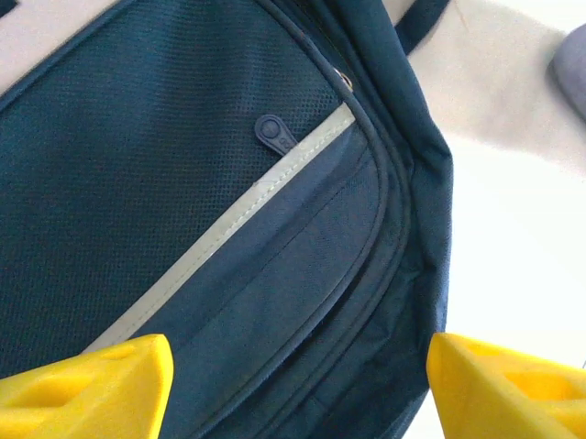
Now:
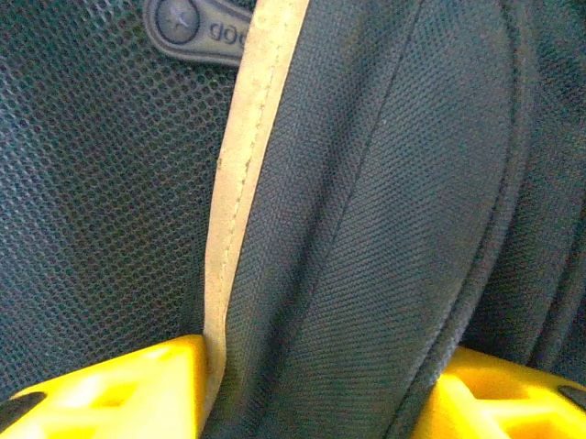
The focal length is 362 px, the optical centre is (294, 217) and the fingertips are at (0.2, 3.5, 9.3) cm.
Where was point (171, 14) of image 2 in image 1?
[269, 126]
